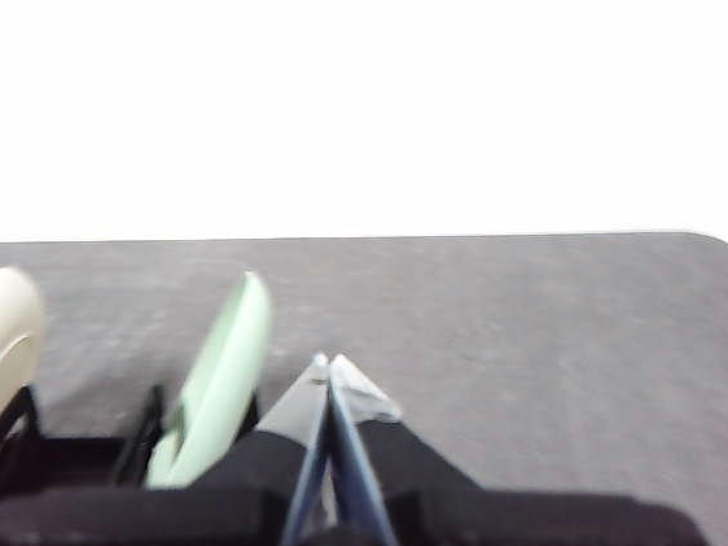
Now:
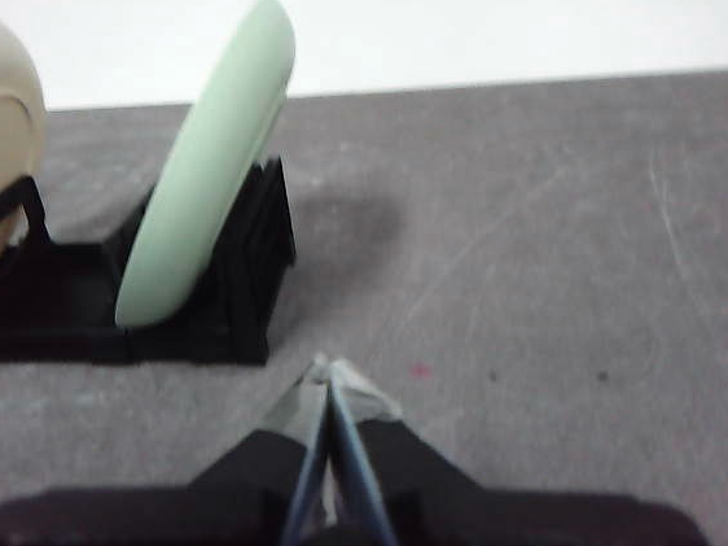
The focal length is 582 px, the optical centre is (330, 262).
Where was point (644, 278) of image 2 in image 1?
[553, 481]
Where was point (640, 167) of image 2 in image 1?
[553, 351]
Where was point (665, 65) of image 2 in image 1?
[576, 227]
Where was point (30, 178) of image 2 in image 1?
[29, 385]
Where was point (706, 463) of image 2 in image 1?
out of view
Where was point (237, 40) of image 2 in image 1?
[234, 351]
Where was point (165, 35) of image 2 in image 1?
[138, 185]
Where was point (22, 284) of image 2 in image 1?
[18, 482]
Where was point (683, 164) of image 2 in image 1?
[587, 348]
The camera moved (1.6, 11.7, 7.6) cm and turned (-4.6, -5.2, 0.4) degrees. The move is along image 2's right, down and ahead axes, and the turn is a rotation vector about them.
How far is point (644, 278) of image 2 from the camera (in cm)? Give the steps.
Match in image 1: (553, 481)
Lens distortion: small
With the camera's turn undone = (553, 481) rotated by (4.6, 5.2, -0.4) degrees = (610, 435)
Parallax in y = 435 - 278 = 157 px
Pixels from centre = 435 - 262 = 173 px
Depth = (focal length · move down - pixels from centre · move ahead) / parallax = (582 · 11.7 - 173 · 7.6) / 157 = (6809.4 - 1314.8) / 157 = 5494.6 / 157 = 35.0 cm
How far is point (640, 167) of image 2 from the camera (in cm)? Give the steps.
Match in image 1: (553, 351)
Lens distortion: small
With the camera's turn undone = (553, 351) rotated by (4.6, 5.2, -0.4) degrees = (614, 304)
Parallax in y = 304 - 167 = 137 px
Pixels from centre = 304 - 262 = 42 px
Depth = (focal length · move down - pixels from centre · move ahead) / parallax = (582 · 11.7 - 42 · 7.6) / 137 = (6809.4 - 319.2) / 137 = 6490.2 / 137 = 47.4 cm
